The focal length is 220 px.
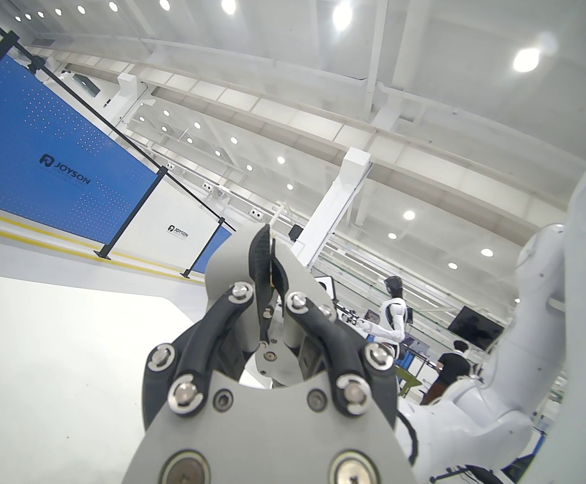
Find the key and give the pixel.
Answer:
[271,284]

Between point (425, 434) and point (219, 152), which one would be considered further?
point (219, 152)

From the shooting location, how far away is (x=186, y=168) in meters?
7.132

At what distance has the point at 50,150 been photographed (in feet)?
4.641

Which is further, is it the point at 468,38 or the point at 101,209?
the point at 468,38

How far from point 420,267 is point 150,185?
720.6 cm

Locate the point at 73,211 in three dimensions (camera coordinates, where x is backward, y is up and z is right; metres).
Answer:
(-1.731, 0.269, -1.923)

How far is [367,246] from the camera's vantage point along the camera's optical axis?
23.389 ft

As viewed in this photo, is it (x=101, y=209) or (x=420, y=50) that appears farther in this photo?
(x=420, y=50)

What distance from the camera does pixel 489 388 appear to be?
0.365m

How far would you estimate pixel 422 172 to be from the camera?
451.4cm

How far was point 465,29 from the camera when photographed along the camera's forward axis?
9.379 ft

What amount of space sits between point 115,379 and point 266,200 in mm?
7200

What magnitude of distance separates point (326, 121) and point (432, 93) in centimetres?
218.3

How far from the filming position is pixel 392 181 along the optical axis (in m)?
5.322

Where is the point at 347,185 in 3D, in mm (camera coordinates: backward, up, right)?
(-4774, 1201, 1153)

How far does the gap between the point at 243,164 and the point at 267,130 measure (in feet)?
5.272

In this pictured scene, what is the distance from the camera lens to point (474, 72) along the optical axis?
3.254 metres
